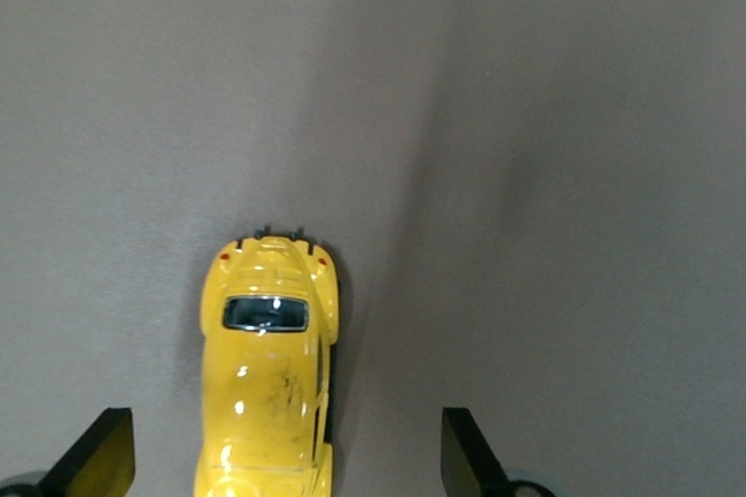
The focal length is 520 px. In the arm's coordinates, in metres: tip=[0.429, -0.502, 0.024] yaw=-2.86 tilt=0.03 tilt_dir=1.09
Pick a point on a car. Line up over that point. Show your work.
Car: at (267, 391)
Where the gripper would land: (289, 417)
Offset right in the picture ≈ -0.007 m
Offset up in the picture ≈ 0.009 m
Picture right, in the arm's axes = (cos(yaw), sin(yaw)) = (cos(-2.86), sin(-2.86)) = (-0.961, -0.278)
Picture up, in the arm's axes = (-sin(yaw), cos(yaw)) = (0.278, -0.961)
Move = offset right × picture right + offset up × picture up = -0.007 × (-0.961, -0.278) + 0.009 × (0.278, -0.961) = (0.009, -0.007) m
Target = tip + move = (0.429, -0.502) + (0.009, -0.007) = (0.438, -0.509) m
Distance to move = √(0.009² + (-0.007)²) = 0.011 m
Lined up to begin with (within 0.02 m)? 0.011 < 0.02, so yes
